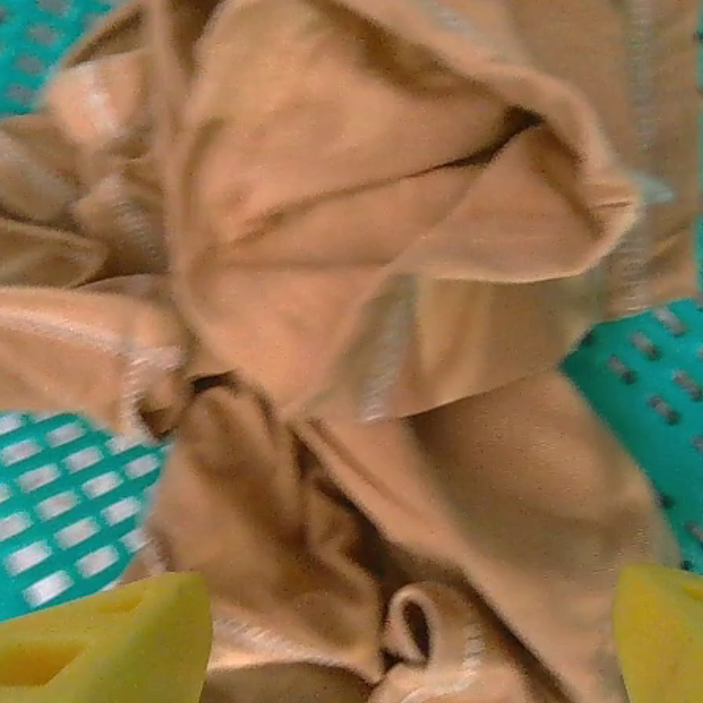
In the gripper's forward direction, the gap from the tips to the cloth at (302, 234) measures 59 mm.
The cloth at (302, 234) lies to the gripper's left.
